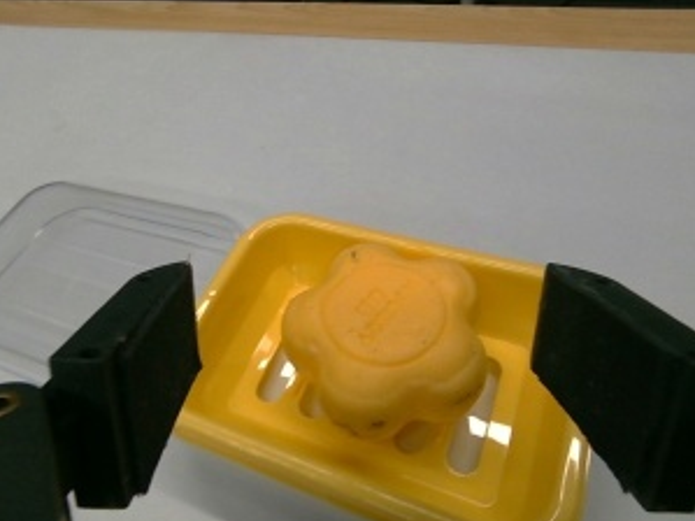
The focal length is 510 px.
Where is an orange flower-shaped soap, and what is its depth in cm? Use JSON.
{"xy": [384, 336], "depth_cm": 14.8}
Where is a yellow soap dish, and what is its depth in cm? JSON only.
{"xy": [514, 461], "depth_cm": 15.7}
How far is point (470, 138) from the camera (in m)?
0.263
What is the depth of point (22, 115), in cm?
34.4
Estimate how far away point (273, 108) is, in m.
0.305
